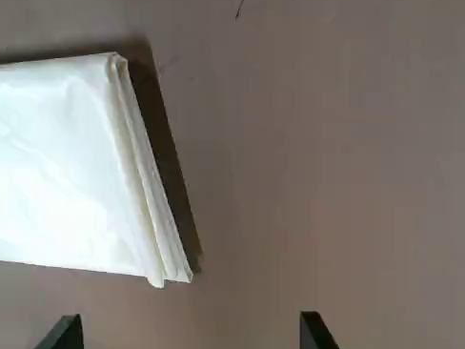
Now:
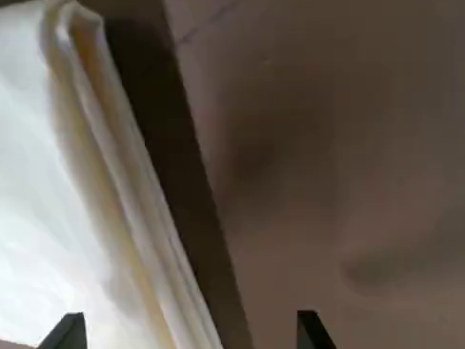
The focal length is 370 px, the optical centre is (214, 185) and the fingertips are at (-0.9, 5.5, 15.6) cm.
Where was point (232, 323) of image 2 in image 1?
[187, 233]
